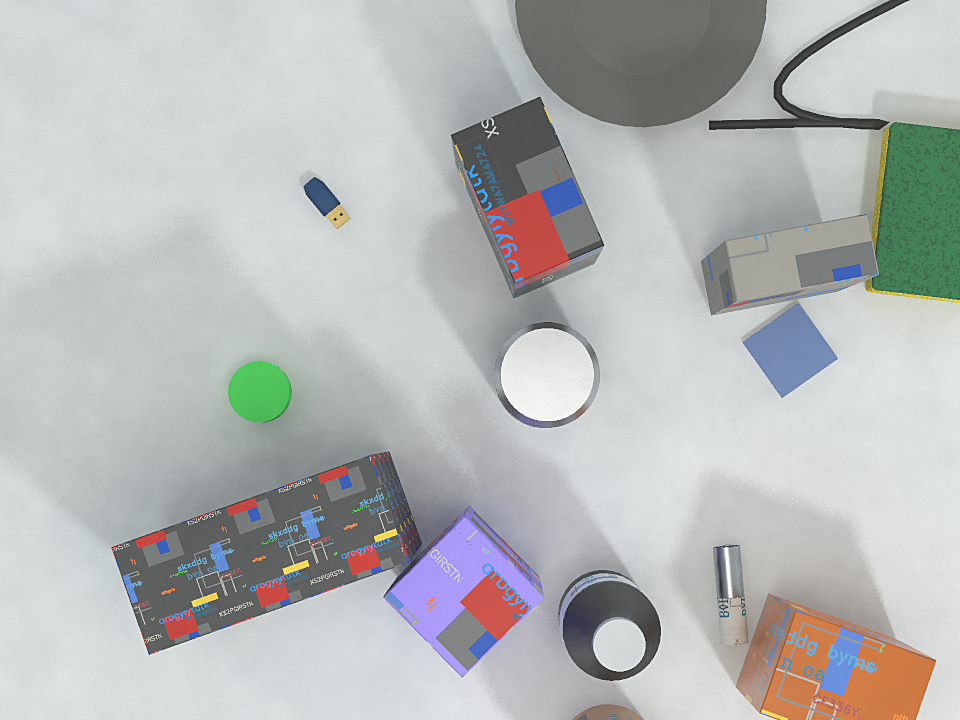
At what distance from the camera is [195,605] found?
139.3 centimetres

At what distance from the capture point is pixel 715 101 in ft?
5.288

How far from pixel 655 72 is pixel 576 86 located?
0.055m

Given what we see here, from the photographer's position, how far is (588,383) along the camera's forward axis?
1.502m

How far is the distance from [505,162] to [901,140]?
29.4 centimetres

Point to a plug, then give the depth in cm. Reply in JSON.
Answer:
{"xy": [326, 202], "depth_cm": 161.9}

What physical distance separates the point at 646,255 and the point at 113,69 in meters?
0.382

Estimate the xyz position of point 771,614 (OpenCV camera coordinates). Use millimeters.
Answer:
(189, 165, 1565)

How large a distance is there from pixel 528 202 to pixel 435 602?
248 mm

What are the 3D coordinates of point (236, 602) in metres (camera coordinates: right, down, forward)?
(-0.141, 0.140, 1.393)

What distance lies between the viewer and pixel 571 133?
5.343 feet

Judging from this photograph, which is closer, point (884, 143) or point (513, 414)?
point (513, 414)

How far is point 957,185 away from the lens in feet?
5.218

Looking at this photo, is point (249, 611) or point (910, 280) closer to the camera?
point (249, 611)

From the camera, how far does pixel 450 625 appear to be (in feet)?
4.659

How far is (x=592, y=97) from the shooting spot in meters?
1.616

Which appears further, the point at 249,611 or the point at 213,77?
the point at 213,77

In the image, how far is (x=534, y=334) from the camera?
1503 millimetres
